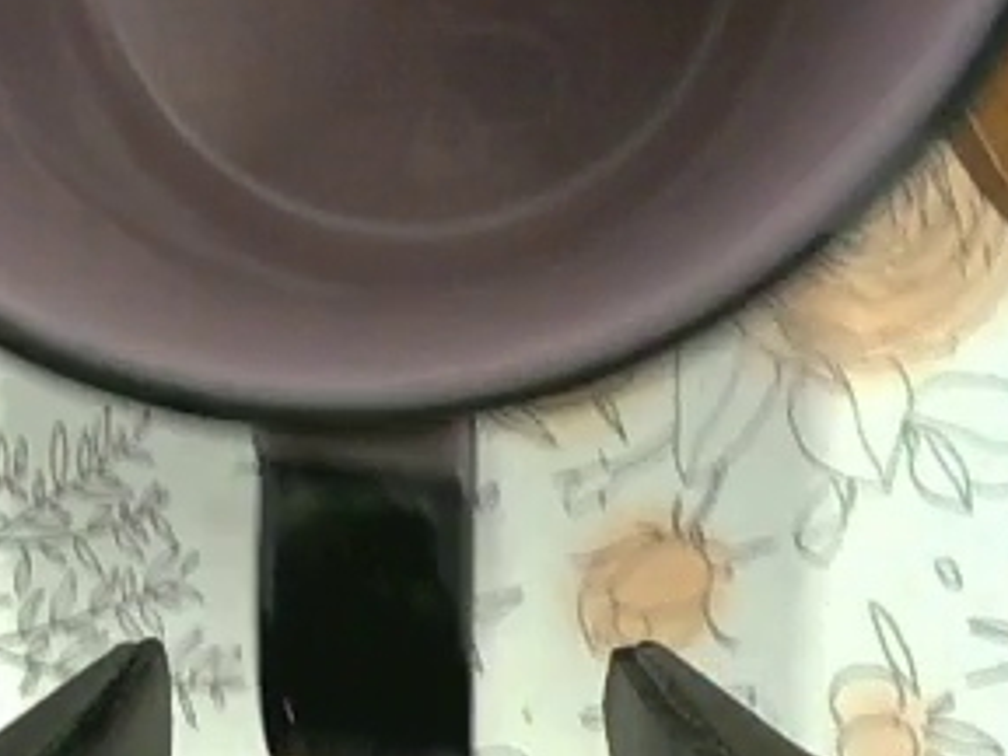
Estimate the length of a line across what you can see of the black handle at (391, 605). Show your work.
Real size ≈ 1.5 cm
Endpoints: (260, 605), (470, 605)
Size in pixels = 470 - 260 = 210 px
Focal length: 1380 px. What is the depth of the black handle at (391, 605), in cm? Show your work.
Distance = focal length * real size / size in pixels = 1380 * 1.5 / 210 = 9.9 cm
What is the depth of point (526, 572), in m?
0.18
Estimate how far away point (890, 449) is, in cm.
17.4
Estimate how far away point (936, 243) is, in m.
0.17
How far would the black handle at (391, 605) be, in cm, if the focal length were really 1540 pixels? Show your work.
Distance = focal length * real size / size in pixels = 1540 * 1.5 / 210 = 11.0 cm
